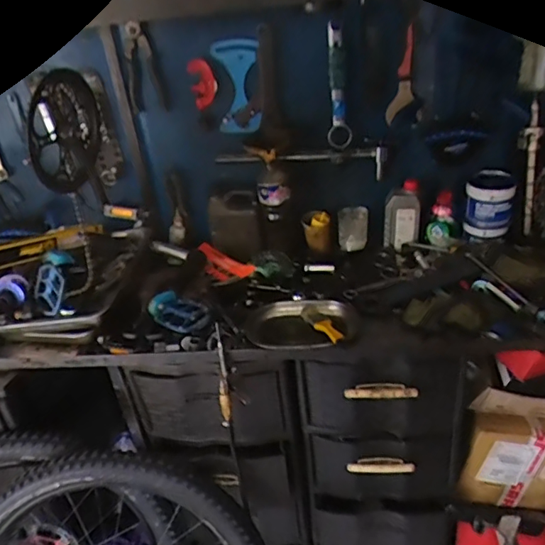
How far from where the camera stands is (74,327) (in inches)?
39.66

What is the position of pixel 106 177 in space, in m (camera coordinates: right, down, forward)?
(-0.400, -0.229, 1.246)

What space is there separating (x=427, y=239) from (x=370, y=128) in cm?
29.6

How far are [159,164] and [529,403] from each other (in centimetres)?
101.2

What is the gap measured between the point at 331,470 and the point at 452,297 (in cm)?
48.8

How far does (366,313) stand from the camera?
41.72 inches

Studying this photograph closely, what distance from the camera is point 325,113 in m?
1.152

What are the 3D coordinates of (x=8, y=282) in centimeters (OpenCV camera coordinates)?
(-55.5, 2.2, 108.7)

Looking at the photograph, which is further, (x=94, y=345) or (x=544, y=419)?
(x=544, y=419)

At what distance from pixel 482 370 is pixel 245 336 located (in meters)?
0.555

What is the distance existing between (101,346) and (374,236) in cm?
68.1

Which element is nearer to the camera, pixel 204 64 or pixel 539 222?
pixel 204 64

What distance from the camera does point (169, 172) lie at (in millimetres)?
1250

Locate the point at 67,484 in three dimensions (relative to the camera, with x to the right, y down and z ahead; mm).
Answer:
(-426, 441, 1075)

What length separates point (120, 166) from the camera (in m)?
1.243

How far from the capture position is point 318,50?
107.7 cm

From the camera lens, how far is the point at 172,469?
1079 mm

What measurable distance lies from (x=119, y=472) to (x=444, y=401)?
0.682 metres

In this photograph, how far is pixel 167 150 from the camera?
1221mm

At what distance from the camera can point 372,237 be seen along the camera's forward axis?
4.167 feet

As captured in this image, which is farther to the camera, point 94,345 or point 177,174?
point 177,174
